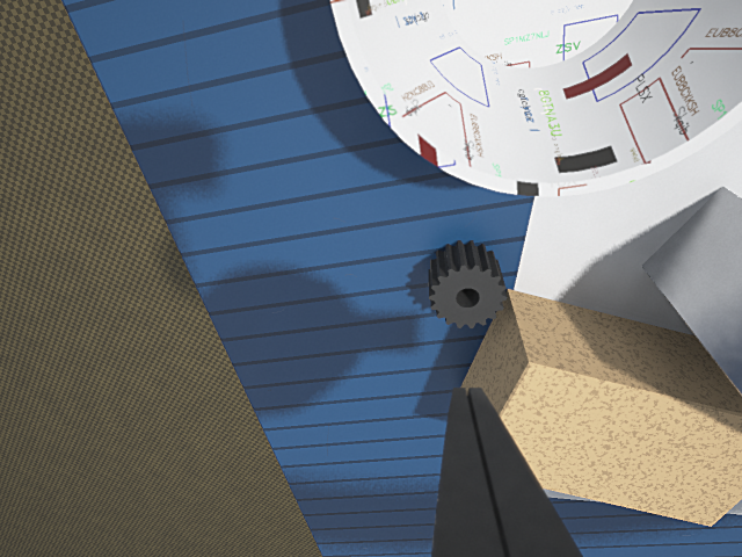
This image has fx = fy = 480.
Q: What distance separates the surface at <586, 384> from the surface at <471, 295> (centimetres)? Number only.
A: 5.6
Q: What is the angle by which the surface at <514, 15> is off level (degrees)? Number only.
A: 0
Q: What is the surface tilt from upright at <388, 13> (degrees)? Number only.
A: 27
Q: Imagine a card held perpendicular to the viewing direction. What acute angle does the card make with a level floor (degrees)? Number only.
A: 32
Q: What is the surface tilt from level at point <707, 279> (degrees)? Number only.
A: 90
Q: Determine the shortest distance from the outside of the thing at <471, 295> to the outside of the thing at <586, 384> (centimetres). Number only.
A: 0.6
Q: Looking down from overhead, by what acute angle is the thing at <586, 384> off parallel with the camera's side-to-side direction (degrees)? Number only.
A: 14
